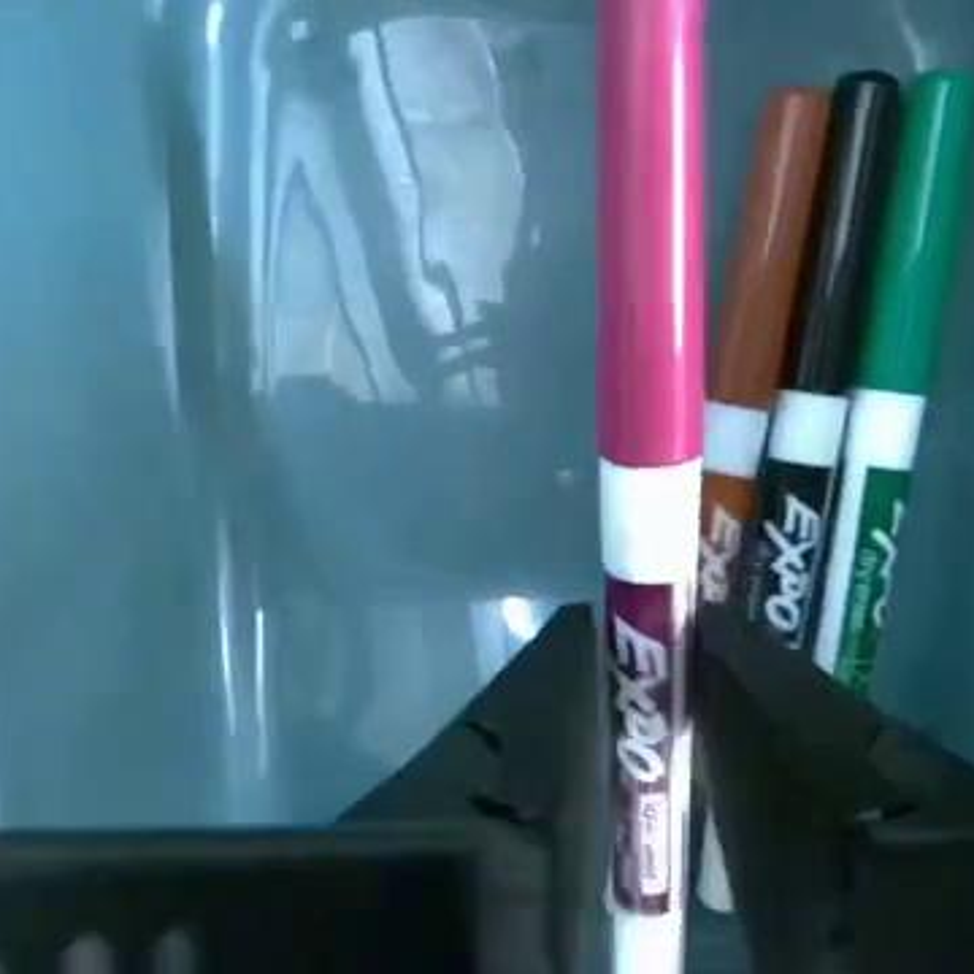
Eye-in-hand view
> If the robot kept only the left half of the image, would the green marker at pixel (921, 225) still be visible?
No
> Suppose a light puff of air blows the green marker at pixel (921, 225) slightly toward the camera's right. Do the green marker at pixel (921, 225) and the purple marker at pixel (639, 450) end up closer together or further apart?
Further apart
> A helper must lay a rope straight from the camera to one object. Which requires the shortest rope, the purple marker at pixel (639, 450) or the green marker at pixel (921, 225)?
The purple marker
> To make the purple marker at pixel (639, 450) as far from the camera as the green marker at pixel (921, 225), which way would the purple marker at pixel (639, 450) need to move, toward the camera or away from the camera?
Away from the camera
